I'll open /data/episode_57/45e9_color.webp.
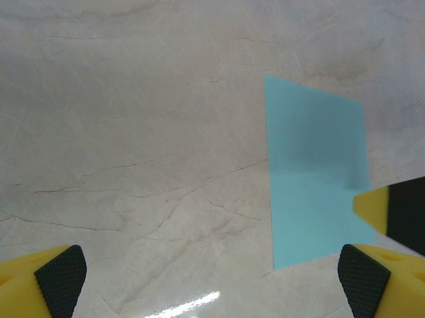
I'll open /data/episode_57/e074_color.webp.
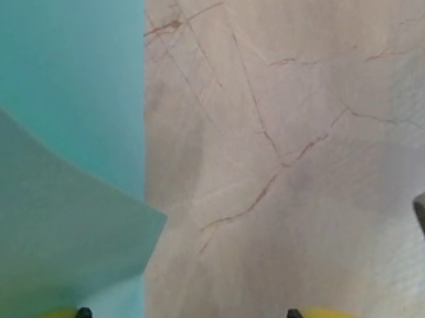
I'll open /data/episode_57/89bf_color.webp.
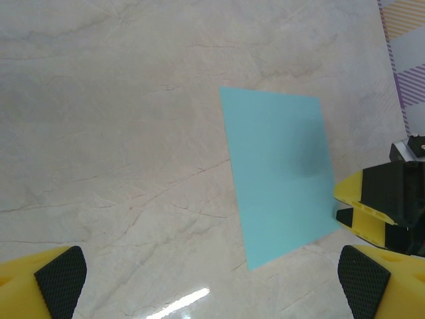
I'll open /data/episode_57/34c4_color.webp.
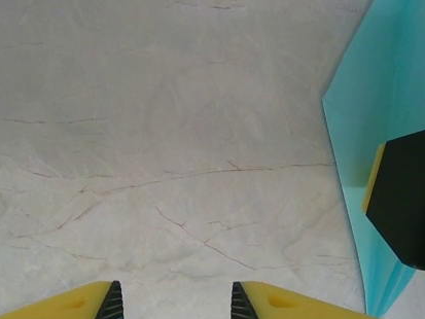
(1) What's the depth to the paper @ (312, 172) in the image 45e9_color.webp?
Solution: 11.3 inches
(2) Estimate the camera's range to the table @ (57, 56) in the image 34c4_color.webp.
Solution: 6.8 inches
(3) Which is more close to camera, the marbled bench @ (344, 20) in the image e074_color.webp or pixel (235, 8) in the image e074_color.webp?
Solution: pixel (235, 8) in the image e074_color.webp
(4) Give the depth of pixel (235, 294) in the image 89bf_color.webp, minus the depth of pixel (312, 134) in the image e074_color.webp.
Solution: 3.4 inches
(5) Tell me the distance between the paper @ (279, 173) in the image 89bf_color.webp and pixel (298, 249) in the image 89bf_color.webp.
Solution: 3.7 inches
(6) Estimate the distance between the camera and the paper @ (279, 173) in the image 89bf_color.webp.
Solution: 12.2 inches
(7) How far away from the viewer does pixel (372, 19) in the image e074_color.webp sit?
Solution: 6.9 inches
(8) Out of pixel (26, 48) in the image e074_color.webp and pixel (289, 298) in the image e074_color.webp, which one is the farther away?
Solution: pixel (289, 298) in the image e074_color.webp
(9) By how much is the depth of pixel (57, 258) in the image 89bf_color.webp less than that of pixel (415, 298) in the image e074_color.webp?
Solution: 8.1 inches
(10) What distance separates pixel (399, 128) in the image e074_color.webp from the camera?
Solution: 8.5 inches
